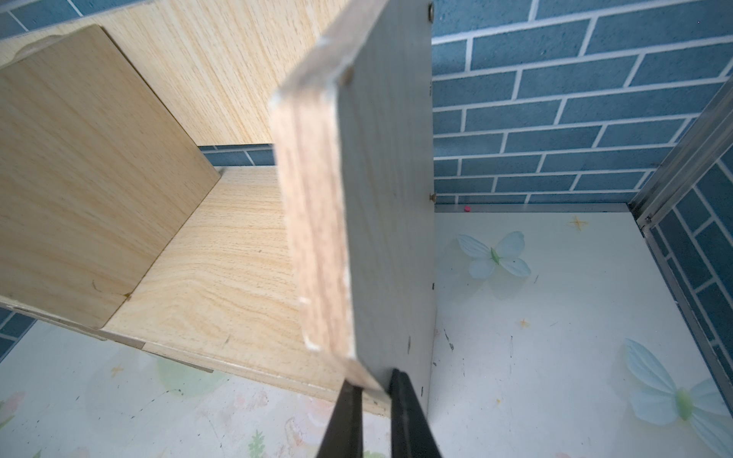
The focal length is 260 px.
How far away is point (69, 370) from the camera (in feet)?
1.478

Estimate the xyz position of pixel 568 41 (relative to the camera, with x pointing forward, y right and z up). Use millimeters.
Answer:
(296, 231, 211)

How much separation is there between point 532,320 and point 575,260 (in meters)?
0.122

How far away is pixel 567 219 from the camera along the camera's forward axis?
436mm

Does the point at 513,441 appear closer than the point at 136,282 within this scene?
No

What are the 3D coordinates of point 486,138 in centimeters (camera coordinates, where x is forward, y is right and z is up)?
(40.2, 18.6, 14.3)

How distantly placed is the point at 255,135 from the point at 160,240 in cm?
10.9

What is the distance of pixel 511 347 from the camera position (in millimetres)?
343

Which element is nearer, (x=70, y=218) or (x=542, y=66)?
(x=70, y=218)

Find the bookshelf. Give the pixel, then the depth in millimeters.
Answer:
[222, 245], 198 millimeters

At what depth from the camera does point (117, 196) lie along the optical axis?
0.174 metres

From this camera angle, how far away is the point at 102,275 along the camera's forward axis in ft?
0.559

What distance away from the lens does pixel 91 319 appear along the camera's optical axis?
6.54 inches

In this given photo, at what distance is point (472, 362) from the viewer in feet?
1.122

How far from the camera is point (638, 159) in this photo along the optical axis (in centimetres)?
39.1

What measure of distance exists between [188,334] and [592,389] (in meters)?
0.422

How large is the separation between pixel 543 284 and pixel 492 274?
0.229 feet

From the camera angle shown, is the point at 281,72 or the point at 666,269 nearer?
the point at 281,72
